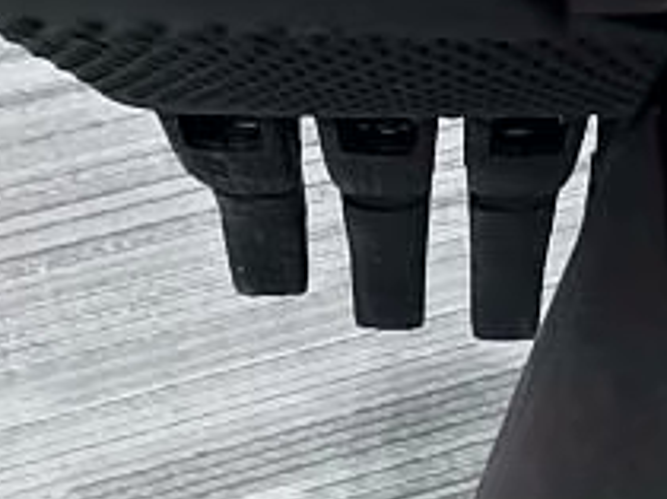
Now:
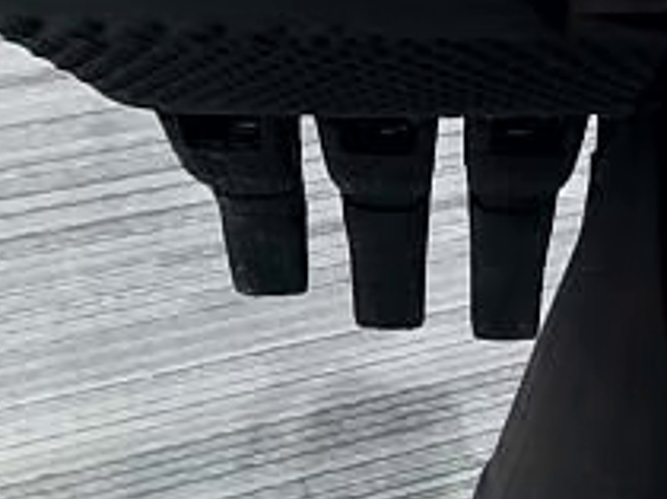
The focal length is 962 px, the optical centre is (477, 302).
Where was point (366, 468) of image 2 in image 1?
hidden
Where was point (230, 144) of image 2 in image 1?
on the gripper
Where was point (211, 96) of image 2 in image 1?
on the gripper
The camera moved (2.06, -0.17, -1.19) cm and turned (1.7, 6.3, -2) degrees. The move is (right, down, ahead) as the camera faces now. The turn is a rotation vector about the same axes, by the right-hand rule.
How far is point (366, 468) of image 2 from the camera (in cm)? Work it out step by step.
Match in image 1: hidden, so can't triangulate
Estimated depth ≈ 56.4 cm
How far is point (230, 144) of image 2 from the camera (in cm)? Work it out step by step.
Match in image 1: it moves with the camera, so can't triangulate
Estimated depth ≈ 13.4 cm
